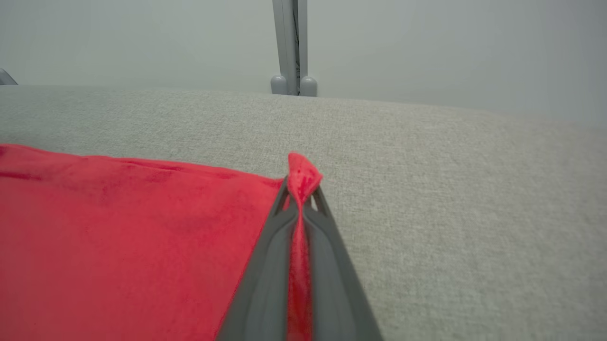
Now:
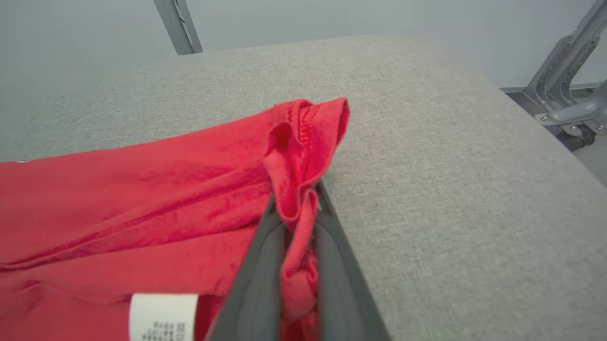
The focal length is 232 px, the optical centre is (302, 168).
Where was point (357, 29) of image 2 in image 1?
[494, 83]
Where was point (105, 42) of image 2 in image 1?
[213, 48]
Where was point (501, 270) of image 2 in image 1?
out of view
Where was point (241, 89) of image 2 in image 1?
[421, 203]
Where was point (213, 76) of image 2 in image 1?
[370, 161]
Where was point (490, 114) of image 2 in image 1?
out of view
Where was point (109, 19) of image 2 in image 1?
[223, 27]
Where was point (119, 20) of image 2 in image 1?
[233, 29]
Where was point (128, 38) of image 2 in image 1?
[236, 48]
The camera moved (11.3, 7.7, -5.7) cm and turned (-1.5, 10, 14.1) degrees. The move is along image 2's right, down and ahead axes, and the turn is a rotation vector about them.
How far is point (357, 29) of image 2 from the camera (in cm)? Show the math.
Same point in image 1: (494, 83)
Lens distortion: too large to triangulate
Depth ≈ 54.9 cm
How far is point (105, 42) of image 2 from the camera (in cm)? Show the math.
Same point in image 1: (213, 48)
Lens distortion: too large to triangulate
Depth ≈ 51.4 cm
